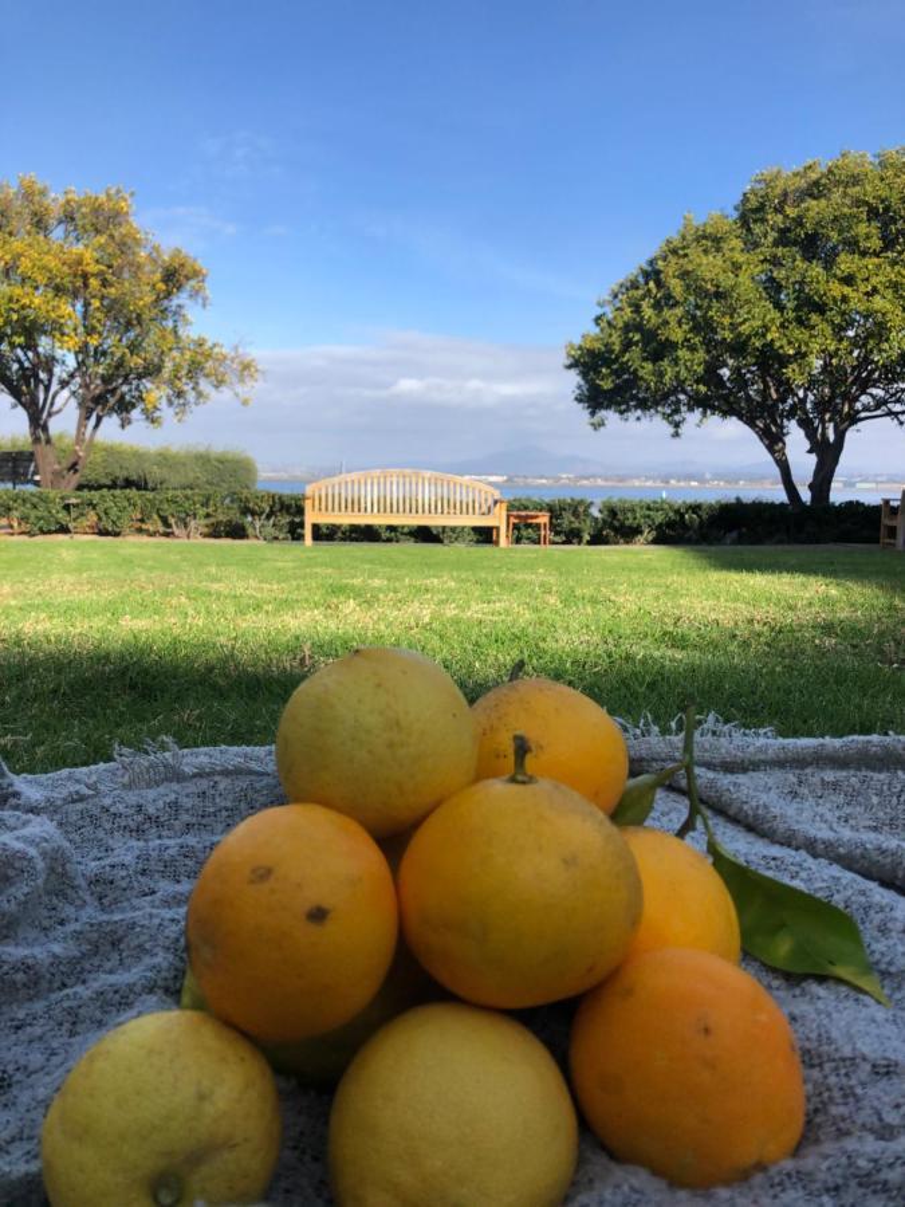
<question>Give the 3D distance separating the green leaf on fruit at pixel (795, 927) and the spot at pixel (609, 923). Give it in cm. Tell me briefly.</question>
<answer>Somewhere around 8.1 cm.</answer>
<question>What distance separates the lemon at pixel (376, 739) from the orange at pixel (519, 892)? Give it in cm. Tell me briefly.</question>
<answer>About 6.9 cm, straight-line.</answer>
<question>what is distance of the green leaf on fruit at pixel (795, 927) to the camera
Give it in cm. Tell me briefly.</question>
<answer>47.1 cm.</answer>
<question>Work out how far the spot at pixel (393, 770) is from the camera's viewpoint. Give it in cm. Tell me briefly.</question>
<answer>44.3 cm from the camera.</answer>
